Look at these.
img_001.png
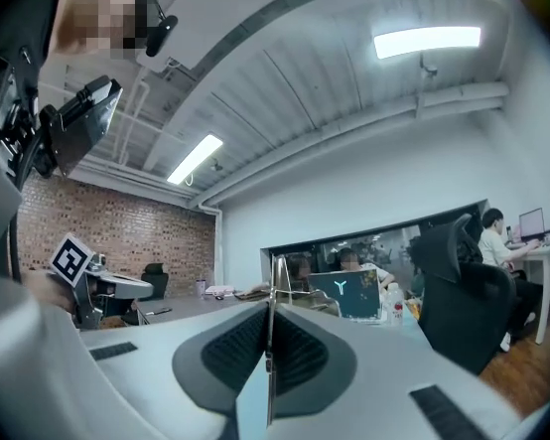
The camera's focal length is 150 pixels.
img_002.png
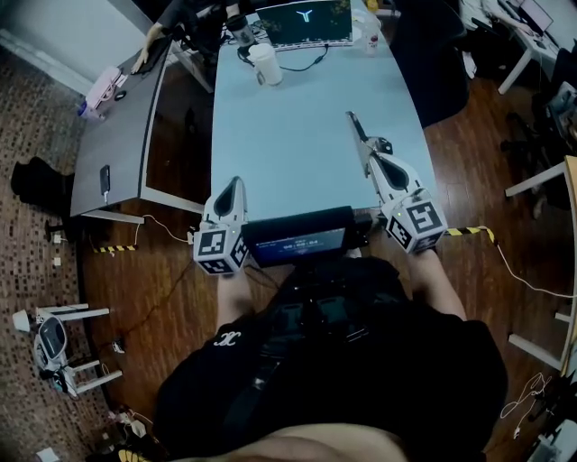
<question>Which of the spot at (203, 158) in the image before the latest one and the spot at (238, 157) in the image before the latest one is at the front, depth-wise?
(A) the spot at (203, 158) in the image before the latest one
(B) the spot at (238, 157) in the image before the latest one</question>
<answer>(A) the spot at (203, 158) in the image before the latest one</answer>
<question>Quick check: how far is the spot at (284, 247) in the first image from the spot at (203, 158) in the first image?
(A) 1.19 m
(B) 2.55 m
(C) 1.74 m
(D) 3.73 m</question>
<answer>(C) 1.74 m</answer>
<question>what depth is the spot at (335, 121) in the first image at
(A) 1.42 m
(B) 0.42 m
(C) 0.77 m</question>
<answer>(A) 1.42 m</answer>
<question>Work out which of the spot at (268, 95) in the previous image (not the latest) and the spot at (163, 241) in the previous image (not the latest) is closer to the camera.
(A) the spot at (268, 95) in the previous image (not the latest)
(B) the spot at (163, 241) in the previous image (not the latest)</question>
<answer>(A) the spot at (268, 95) in the previous image (not the latest)</answer>
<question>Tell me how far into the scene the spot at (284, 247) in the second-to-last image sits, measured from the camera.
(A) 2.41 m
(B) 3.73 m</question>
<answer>(A) 2.41 m</answer>
